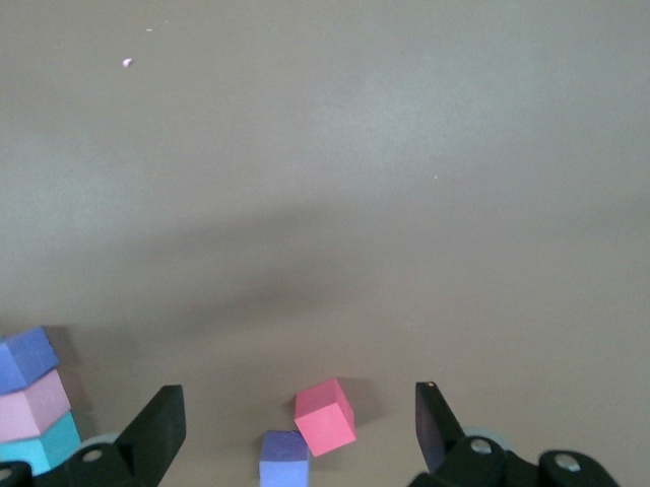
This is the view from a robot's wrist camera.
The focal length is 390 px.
- how far left-right is the loose red cube at (325,415) relative to the hand
I need it in m.
- Right by 0.011 m
- Does the purple cube at (285,459) sit on the left-hand side of the gripper in this picture?
(A) No
(B) Yes
- B
- How far in front of the end effector tip, along its axis, is the loose red cube at (325,415)?
(A) 0.302 m
(B) 0.155 m
(C) 0.079 m
- A
